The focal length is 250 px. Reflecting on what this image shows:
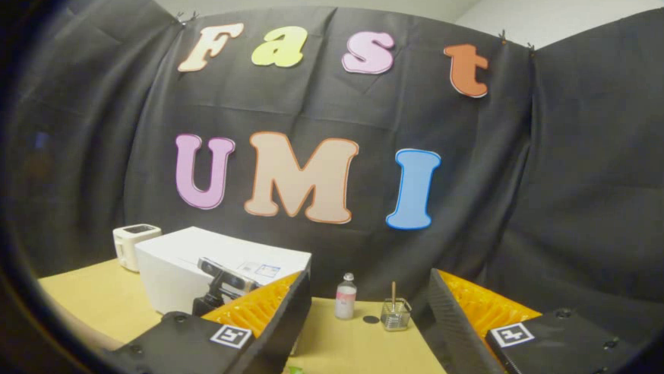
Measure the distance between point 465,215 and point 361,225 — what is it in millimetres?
378

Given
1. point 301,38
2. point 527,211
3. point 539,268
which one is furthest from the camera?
point 301,38

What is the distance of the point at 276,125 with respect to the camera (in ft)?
2.670

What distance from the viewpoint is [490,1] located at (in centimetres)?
101.6

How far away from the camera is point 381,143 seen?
31.27 inches

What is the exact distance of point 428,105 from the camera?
30.18 inches

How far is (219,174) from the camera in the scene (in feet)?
2.737

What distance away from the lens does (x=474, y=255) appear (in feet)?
2.631

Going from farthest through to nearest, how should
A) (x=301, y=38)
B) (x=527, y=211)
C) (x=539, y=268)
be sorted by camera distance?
(x=301, y=38) → (x=527, y=211) → (x=539, y=268)

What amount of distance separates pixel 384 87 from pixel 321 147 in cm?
32.9

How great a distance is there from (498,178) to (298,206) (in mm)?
743

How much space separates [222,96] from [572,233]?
1.341 meters

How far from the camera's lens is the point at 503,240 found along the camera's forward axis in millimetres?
760

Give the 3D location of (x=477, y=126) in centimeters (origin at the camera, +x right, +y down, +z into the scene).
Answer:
(53.8, -25.4, 76.4)

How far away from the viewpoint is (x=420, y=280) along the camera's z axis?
811 millimetres

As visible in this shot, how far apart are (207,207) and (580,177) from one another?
4.258ft

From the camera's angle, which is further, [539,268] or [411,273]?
[411,273]

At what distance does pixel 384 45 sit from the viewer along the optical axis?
2.518 ft

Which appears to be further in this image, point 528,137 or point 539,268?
point 528,137

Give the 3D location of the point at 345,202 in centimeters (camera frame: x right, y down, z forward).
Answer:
(4.4, 5.9, 81.3)

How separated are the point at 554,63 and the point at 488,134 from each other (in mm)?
488

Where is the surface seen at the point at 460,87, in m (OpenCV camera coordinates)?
(0.468, -0.424, 0.744)
